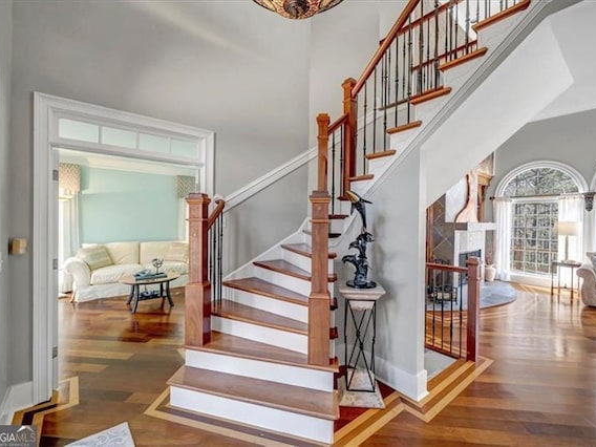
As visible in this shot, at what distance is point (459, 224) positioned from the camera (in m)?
5.36

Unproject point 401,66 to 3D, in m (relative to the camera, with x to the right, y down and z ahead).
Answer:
(1.33, -2.01, 3.98)

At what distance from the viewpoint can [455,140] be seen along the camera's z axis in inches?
101

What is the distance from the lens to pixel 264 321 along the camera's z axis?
255 cm

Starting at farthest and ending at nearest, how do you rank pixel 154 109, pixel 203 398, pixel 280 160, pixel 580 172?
1. pixel 580 172
2. pixel 280 160
3. pixel 154 109
4. pixel 203 398

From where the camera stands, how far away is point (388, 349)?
2.72 metres

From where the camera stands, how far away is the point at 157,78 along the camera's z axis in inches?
116

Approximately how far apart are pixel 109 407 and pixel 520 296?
6422mm

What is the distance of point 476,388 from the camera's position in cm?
262

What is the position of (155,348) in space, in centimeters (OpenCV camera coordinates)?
(-151, 133, 340)

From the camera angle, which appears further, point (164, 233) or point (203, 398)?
point (164, 233)

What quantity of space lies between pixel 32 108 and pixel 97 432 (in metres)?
2.30

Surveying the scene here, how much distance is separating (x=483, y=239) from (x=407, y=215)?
4690 mm

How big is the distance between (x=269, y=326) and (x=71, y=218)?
17.4 ft

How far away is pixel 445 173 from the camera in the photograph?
113 inches

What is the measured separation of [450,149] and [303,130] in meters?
1.96

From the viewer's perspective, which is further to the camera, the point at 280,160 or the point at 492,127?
the point at 280,160

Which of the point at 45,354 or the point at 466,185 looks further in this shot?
the point at 466,185

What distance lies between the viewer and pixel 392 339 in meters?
2.68

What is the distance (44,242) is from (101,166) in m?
4.45

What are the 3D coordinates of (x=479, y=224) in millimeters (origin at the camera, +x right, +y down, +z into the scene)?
(3343, 8, 5698)

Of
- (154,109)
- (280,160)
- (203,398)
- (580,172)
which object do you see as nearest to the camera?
(203,398)

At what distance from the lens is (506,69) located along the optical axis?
212 cm
